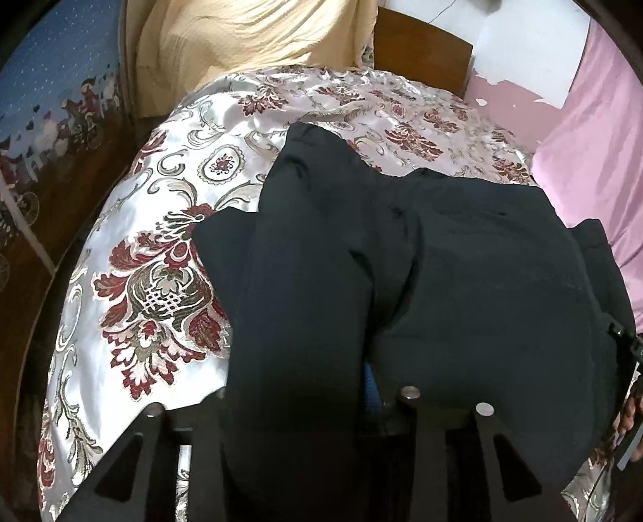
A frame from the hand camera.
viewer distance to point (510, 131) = 0.933 metres
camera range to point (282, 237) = 0.123 metres
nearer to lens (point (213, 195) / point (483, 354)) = point (483, 354)
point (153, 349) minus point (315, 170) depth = -0.039 metres
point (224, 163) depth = 0.296 metres
